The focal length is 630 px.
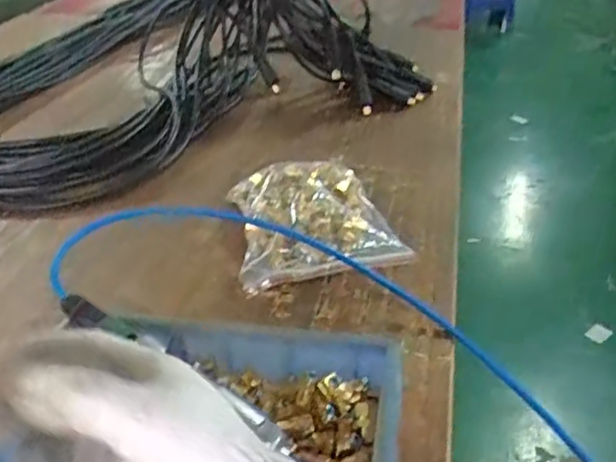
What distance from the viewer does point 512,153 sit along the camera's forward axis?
2635mm

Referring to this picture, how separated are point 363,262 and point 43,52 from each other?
1.152m

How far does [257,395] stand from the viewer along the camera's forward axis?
53.5cm

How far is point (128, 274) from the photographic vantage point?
71.9 centimetres

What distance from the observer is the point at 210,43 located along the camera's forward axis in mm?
1308

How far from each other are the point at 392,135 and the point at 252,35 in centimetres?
34.5

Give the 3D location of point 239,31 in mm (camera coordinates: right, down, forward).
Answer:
(-138, -401, 1276)

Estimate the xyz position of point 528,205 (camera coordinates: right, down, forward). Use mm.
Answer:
(830, -98, 2387)

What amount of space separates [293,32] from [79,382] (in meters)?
0.948

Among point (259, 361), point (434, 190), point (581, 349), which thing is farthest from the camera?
point (581, 349)

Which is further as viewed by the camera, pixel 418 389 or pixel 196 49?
pixel 196 49

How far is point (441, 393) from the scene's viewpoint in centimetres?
57.9

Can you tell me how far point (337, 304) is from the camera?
2.209 feet

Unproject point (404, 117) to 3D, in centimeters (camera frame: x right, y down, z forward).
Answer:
(17.7, -20.9, 116.2)

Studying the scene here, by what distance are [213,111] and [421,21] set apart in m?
0.597

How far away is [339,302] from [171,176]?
1.269 ft

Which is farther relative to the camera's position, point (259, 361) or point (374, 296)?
point (374, 296)

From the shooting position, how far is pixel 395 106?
117.5 centimetres

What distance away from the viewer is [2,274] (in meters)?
0.742

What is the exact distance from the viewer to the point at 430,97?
1.173 m

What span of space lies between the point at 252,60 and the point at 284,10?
143 millimetres

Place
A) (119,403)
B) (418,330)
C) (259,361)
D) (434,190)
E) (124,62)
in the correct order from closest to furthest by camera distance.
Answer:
(119,403)
(259,361)
(418,330)
(434,190)
(124,62)
